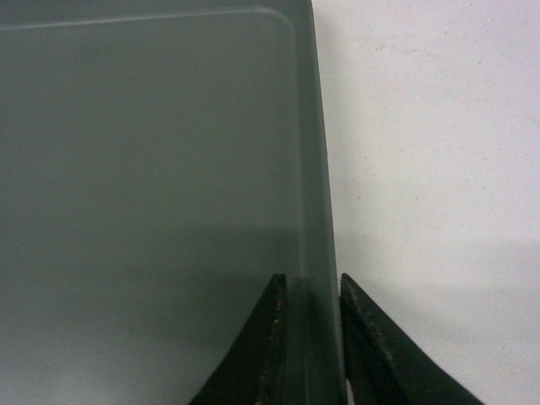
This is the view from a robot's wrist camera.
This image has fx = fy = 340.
Operator: Between point (146,53) and point (440,236), what's the distance, in millimeters? Answer in JSON.
Robot: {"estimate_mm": 156}
Operator: I want to know how far point (440,236) is from the camera. I need it in millimeters. Answer in JSON.
Robot: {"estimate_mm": 116}
Operator: Depth estimate for point (251,264), please. I need it in millimeters. Answer in JSON.
Robot: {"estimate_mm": 115}
Operator: camera to point (150,360) distance pls
I need it in millimeters. Answer in JSON.
Robot: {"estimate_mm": 102}
